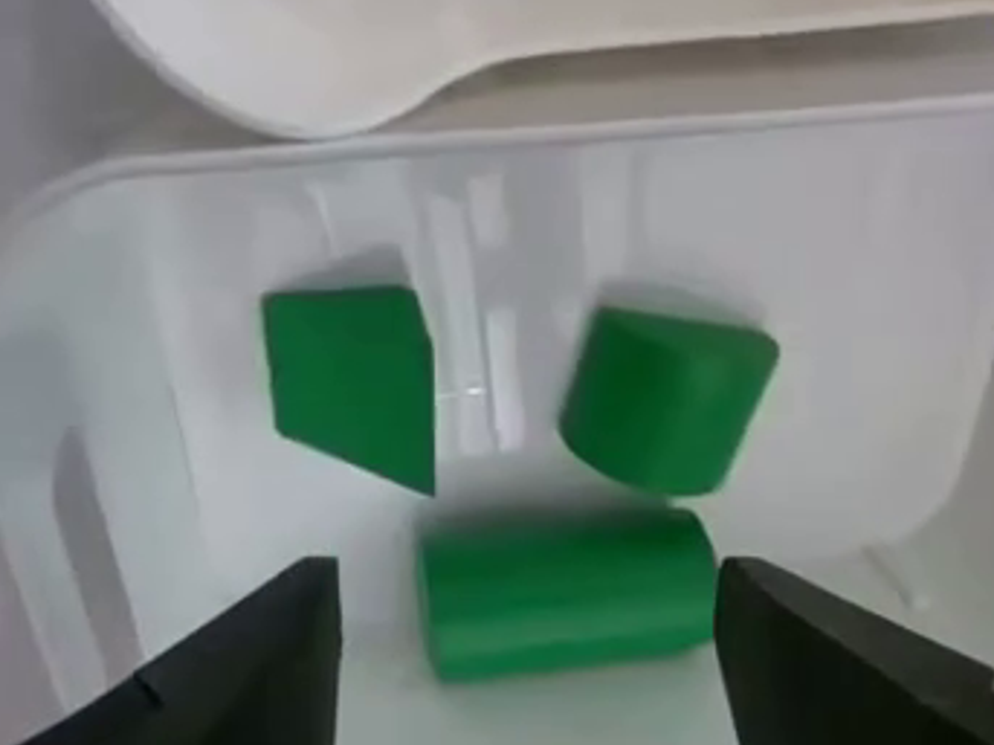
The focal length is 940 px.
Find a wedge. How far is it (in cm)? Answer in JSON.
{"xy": [352, 386], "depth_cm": 18.1}
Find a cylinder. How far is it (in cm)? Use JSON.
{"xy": [566, 592], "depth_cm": 20.1}
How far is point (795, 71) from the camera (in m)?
0.112
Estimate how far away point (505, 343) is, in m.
0.192
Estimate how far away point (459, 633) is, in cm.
19.9
